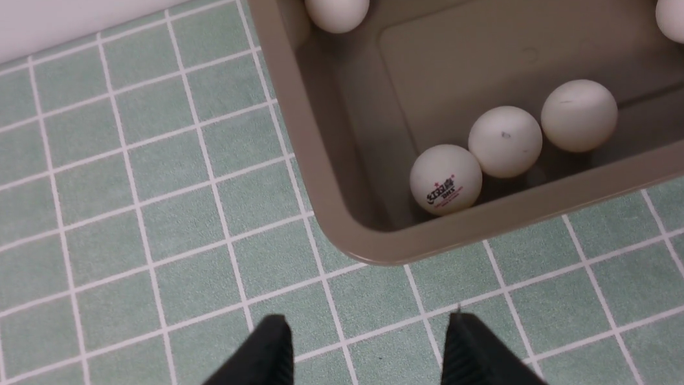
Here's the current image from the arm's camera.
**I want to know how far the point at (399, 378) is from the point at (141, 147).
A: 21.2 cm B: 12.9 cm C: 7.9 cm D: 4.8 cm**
A

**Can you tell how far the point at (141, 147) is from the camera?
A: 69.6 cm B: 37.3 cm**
B

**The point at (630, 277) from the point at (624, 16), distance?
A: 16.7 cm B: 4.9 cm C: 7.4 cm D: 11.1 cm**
A

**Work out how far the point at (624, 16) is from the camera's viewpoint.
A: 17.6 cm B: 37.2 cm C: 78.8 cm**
B

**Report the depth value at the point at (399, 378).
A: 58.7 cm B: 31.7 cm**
B

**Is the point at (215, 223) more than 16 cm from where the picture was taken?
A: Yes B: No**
A

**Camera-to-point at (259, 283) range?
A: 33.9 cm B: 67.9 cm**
A

